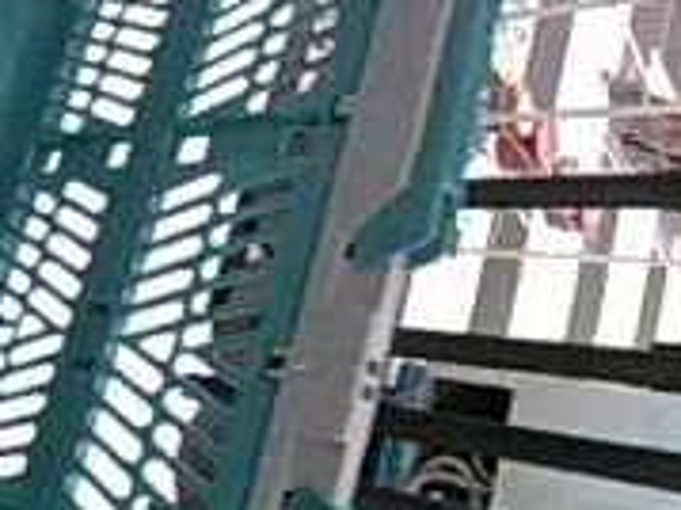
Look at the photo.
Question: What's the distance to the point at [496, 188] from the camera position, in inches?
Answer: 66.4 in

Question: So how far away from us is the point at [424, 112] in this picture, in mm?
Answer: 289 mm

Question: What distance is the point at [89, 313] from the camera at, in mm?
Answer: 335 mm

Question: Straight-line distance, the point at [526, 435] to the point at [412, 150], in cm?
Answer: 102.1 cm

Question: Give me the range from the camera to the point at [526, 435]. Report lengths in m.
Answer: 1.234 m

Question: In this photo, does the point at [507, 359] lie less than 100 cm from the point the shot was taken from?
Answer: No

